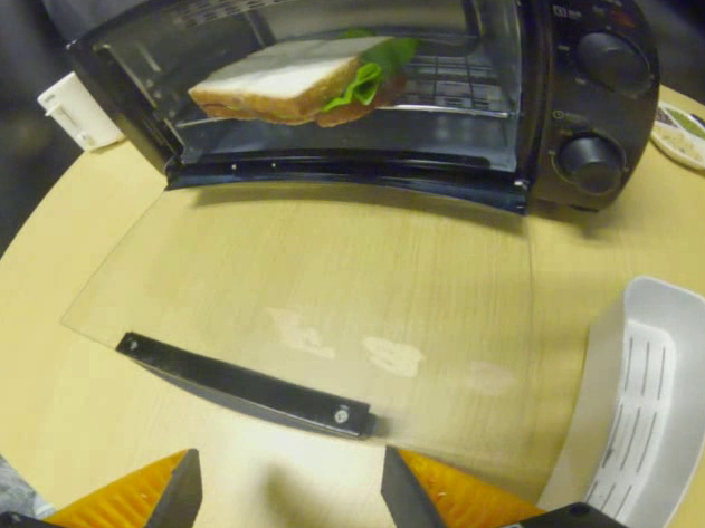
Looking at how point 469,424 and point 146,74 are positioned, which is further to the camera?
point 146,74

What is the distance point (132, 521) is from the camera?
61mm

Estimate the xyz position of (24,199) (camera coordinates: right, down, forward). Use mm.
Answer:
(-616, -179, 488)

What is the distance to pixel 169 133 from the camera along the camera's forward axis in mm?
231

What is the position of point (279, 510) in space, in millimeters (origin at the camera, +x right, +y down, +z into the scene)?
(-32, 144, 144)

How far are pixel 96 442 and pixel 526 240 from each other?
324 millimetres

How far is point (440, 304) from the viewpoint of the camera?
0.646ft

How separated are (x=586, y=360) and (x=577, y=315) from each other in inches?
1.16

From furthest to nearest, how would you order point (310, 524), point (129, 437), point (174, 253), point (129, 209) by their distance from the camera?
point (129, 209), point (174, 253), point (129, 437), point (310, 524)

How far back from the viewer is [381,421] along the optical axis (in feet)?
0.544

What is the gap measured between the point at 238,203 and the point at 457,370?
0.665 ft

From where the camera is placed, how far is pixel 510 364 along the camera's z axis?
17.2 centimetres

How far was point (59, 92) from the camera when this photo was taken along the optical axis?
31.3cm

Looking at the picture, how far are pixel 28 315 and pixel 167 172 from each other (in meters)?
0.229

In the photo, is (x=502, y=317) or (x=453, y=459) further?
(x=502, y=317)

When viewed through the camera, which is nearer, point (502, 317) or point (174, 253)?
point (502, 317)

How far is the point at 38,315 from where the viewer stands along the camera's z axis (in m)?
0.254

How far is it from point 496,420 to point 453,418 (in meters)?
0.023

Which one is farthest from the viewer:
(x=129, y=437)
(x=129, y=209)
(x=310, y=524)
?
(x=129, y=209)

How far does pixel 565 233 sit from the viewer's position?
0.205 metres

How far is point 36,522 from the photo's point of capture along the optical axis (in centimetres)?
4.0

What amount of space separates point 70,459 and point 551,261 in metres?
0.364

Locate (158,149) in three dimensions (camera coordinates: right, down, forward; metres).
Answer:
(-0.138, -0.103, 0.232)
